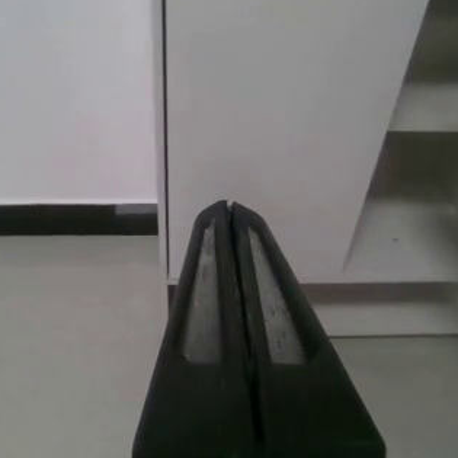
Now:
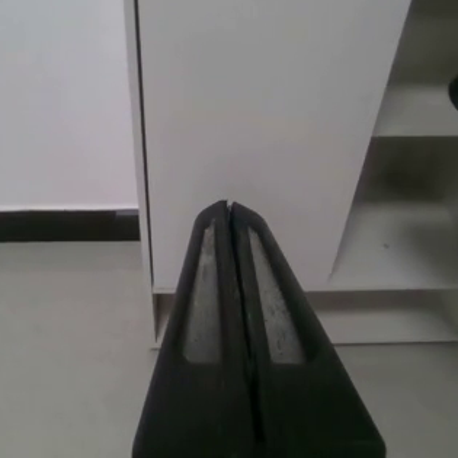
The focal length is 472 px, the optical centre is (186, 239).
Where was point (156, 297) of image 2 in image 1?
[170, 288]
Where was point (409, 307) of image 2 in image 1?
[417, 301]
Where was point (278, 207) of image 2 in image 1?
[294, 200]
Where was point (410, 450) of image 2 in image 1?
[413, 442]
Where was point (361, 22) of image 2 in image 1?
[381, 19]
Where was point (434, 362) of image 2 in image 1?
[441, 355]
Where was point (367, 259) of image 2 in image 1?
[377, 253]
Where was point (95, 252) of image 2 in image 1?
[107, 245]
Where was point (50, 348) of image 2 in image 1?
[64, 339]
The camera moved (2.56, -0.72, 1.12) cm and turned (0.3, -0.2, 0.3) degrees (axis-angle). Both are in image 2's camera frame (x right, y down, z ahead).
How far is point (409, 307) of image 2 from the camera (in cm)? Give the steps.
Match in image 1: (417, 301)
Lens distortion: small
Without the rotation = (417, 301) rotated by (-0.3, 0.2, -0.3) degrees = (420, 302)
Shift in x = 420 - 409 = 11 px
Pixels from centre = 420 - 186 = 234 px
Depth = (focal length * move right - pixels from centre * move ahead) / shift = (472 * 2.56 - 234 * 1.12) / 11 = (1208.32 - 262.08) / 11 = 946.24 / 11 = 86.0 cm
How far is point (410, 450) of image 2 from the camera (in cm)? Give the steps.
Match in image 1: (413, 442)
Lens distortion: small
Without the rotation = (413, 442) rotated by (-0.3, 0.2, -0.3) degrees = (417, 444)
Shift in x = 417 - 410 = 7 px, too small to triangulate
Depth by eye ~ 69.9 cm
